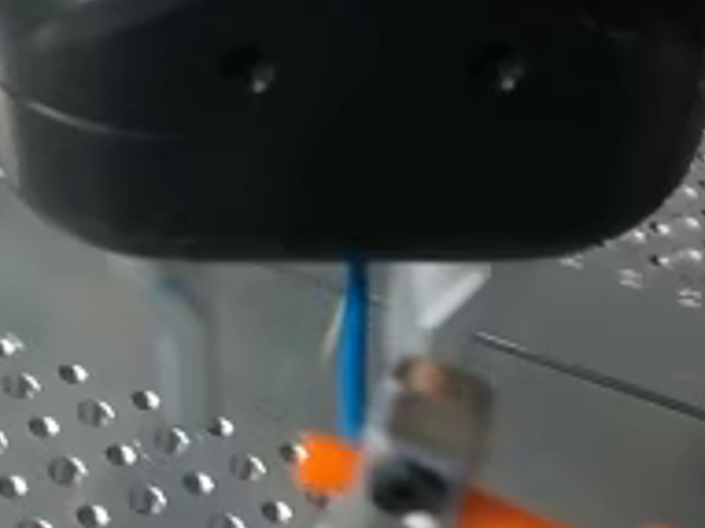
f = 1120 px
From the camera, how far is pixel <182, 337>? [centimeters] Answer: Around 30.0 centimeters.
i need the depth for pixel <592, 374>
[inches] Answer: About 13.5 inches.
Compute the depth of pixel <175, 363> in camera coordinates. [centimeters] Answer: It's 29.3 centimeters away.
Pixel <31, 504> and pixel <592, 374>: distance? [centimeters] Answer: They're about 17.4 centimeters apart.
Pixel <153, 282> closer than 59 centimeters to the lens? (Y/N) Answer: Y.
